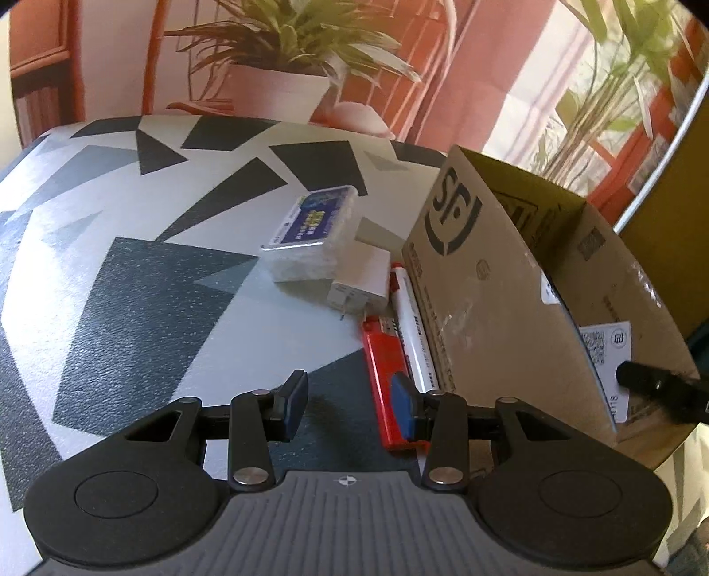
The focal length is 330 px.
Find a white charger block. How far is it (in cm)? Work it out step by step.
Position in the image: (360, 285)
Endpoints: (335, 272), (388, 289)
Apparent size = sqrt((388 - 335)^2 + (289 - 272)^2) = 56 px
Actual size ≈ 3.4 cm
Depth = focal length * actual size / apparent size = 330 * 3.4 / 56 = 20.0 cm
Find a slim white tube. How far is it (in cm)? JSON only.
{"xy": [414, 343], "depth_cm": 18.9}
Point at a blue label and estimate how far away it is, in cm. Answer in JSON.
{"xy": [313, 223], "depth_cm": 20.1}
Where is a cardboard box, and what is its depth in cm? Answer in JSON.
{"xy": [493, 227], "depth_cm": 13.7}
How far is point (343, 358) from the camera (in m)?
0.187
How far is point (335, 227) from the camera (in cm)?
19.1
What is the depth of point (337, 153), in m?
0.356
